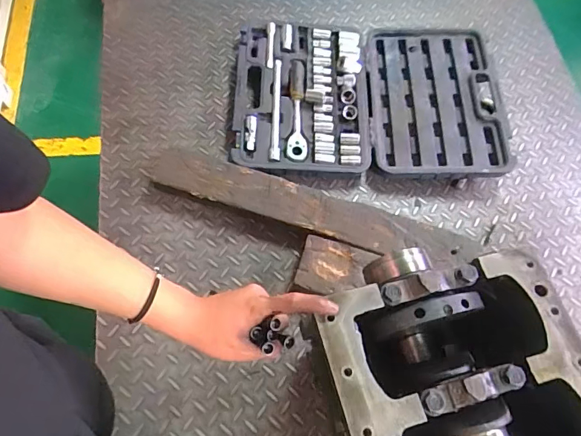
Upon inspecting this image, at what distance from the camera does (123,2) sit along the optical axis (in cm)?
109.6

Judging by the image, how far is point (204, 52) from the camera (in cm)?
104.7

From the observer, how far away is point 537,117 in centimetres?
99.2

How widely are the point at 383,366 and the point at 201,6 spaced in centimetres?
99.3

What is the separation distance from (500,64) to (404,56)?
0.23 metres

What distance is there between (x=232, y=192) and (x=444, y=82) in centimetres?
55.6

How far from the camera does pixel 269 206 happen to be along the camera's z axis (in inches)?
32.13

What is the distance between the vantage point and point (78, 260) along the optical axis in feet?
1.37

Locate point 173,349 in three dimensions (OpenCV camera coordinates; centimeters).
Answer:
(-19.7, 22.2, 73.6)

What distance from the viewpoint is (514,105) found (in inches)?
39.60

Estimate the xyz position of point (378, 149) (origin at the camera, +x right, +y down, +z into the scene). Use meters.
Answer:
(0.182, -0.142, 0.904)

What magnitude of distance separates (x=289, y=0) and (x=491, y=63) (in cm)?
52.9

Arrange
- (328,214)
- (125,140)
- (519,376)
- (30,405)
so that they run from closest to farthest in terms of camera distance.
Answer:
(30,405) < (519,376) < (328,214) < (125,140)

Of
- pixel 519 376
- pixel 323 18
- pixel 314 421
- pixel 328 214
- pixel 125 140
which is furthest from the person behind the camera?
pixel 323 18

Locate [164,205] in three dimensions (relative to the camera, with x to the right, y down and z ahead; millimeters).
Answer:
(-246, -24, 855)

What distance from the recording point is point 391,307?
467 millimetres

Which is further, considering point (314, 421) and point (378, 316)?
point (314, 421)

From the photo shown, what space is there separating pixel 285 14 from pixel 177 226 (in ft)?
2.15

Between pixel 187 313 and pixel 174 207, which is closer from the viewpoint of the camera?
pixel 187 313

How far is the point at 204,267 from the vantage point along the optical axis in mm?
797

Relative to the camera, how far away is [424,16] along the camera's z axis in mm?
1149

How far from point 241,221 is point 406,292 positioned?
16.87 inches

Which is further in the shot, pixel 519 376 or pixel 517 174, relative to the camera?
pixel 517 174
